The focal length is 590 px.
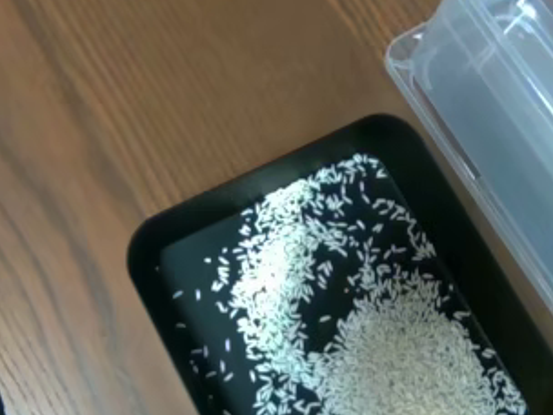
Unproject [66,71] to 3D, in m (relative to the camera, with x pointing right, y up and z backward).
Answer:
(-0.132, 0.085, -0.367)

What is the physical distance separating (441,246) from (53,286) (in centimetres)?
23.4

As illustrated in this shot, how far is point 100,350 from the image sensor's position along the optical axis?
0.326m

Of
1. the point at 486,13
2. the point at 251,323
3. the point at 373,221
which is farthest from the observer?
the point at 373,221

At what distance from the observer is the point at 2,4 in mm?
372

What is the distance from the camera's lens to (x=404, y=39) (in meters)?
0.413

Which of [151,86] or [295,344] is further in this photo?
[151,86]

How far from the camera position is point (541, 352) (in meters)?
0.337

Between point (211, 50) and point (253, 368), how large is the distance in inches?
8.04

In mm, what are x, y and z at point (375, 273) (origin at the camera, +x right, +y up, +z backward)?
(60, -41, -364)

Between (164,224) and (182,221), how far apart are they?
11mm

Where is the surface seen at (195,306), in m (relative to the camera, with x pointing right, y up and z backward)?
(-0.047, -0.057, -0.340)

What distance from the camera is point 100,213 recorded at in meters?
0.346

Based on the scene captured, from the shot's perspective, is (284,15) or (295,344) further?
(284,15)

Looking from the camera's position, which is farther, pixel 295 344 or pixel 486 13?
pixel 295 344

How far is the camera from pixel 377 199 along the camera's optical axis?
0.378m

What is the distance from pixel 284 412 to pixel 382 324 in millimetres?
78

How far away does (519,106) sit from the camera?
32.6 cm

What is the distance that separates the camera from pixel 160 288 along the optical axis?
0.340 m

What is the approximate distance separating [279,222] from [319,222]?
0.025 metres

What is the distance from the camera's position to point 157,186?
357mm

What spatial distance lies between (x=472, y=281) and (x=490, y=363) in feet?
0.165

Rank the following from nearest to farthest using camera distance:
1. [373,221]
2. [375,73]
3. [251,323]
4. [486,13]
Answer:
[486,13] < [251,323] < [373,221] < [375,73]
